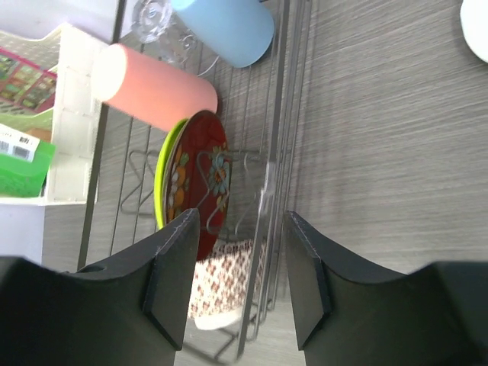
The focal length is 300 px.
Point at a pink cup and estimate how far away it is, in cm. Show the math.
Pixel: (151, 91)
Opposite edges: (141, 120), (165, 63)
Size in the image = √((165 − 141)² + (120 − 63)²) = 62 px
Physical size ≈ 6.9 cm
Depth = focal length × physical size ÷ size in the image = 300 × 6.9 ÷ 62 = 33.4 cm
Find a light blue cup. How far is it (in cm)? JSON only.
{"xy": [236, 28], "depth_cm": 31.4}
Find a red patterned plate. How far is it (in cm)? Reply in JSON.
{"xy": [199, 175], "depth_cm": 29.9}
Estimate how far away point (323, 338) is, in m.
0.075
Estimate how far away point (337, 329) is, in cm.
6.4
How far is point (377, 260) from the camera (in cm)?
28.0
